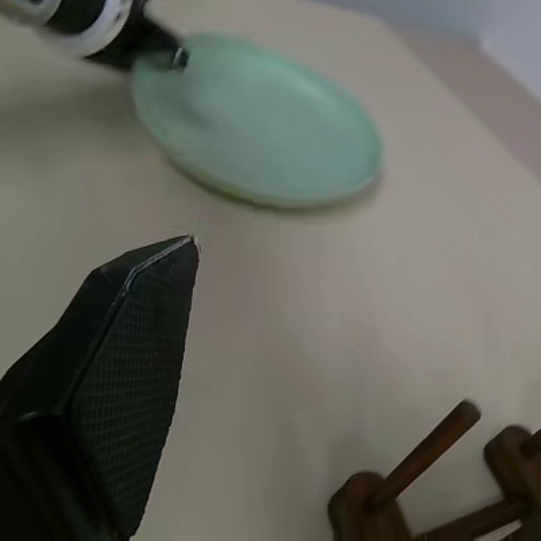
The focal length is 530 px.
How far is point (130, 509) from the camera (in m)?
0.069
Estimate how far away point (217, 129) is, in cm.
39.7
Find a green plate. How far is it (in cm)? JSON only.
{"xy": [251, 122], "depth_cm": 42.3}
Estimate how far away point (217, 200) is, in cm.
34.1
